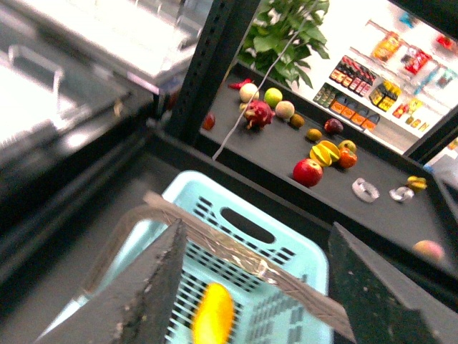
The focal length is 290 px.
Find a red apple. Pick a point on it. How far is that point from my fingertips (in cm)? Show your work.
Where the fingertips would meet: pixel (254, 236), depth ≈ 10.2 cm
Red apple: pixel (308, 173), depth ≈ 97.0 cm
Forward = object depth - fingertip depth = 97.0 - 10.2 = 86.8 cm
Right of the fingertips ≈ 25.9 cm
Down from the fingertips ≈ -2.9 cm
Straight-line distance = sqrt(forward^2 + right^2 + down^2) = sqrt(86.8^2 + 25.9^2 + (-2.9)^2) = 90.6 cm
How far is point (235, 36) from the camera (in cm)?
61.4
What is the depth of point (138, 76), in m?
0.708
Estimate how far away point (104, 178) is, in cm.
58.7
